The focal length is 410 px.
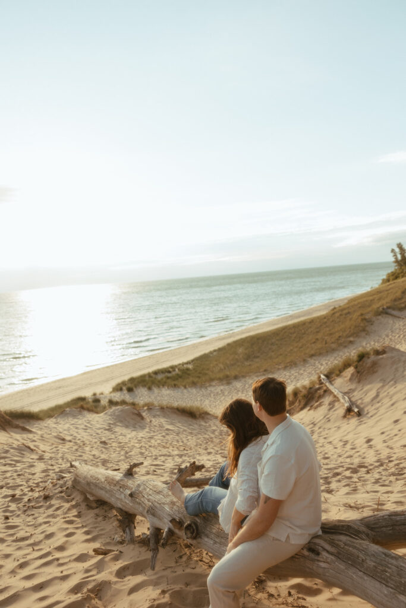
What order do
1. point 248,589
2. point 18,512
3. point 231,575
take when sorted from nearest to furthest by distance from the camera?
point 231,575 → point 248,589 → point 18,512

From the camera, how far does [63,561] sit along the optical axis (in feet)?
15.8

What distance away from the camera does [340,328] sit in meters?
26.2

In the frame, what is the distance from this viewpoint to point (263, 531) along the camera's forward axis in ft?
9.55

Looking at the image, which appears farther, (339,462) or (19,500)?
(339,462)

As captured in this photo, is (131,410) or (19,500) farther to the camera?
(131,410)

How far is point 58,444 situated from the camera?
478 inches

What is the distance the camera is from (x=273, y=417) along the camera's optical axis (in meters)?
2.98

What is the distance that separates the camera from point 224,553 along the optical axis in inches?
151

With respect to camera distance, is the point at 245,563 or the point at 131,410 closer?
the point at 245,563

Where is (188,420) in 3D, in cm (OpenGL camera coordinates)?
(-59, -463, -1630)

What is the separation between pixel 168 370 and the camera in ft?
85.2

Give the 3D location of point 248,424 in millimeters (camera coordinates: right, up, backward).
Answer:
(382, -1004, -3430)

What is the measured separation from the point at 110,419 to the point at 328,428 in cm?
804

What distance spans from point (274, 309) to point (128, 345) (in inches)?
1133

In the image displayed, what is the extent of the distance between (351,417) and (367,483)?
5.11 metres

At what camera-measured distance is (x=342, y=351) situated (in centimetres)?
2255

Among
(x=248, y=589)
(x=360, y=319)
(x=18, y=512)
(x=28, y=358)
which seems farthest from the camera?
(x=28, y=358)

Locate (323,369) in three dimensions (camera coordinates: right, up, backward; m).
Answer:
(6.01, -3.29, -20.56)

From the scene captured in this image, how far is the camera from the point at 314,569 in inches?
125

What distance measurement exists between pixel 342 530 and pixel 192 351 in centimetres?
3034

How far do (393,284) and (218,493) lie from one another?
36409 mm

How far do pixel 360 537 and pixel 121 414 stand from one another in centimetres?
1359
